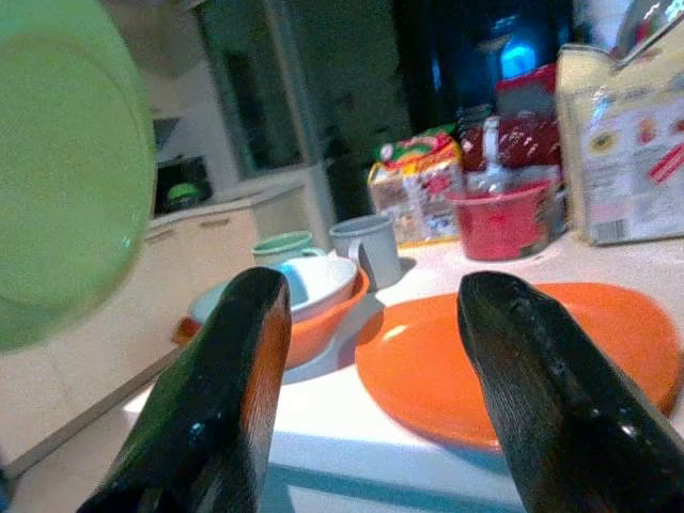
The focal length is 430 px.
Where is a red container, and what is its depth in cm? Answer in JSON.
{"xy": [502, 227], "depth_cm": 50.9}
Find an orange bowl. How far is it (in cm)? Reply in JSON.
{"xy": [312, 333], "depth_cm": 33.8}
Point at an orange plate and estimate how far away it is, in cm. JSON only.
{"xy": [627, 326], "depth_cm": 30.8}
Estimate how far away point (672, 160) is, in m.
0.442
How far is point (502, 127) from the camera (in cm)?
58.1
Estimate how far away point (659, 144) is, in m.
0.442
